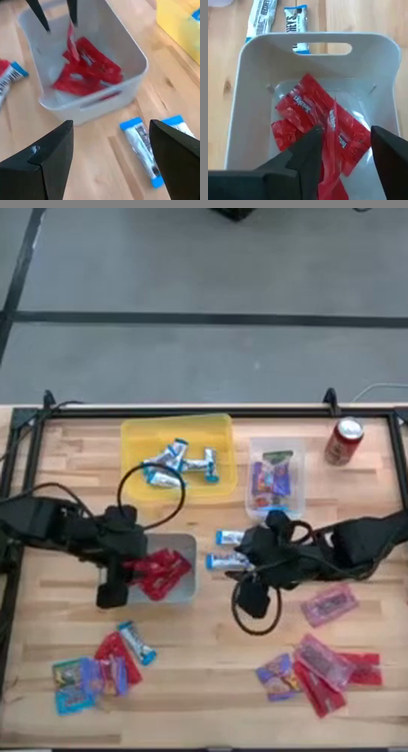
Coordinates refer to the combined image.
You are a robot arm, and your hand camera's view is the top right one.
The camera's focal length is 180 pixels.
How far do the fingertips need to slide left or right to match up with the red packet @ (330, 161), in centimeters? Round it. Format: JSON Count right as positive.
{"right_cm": -1}
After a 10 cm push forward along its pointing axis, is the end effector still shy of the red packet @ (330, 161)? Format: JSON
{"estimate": false}
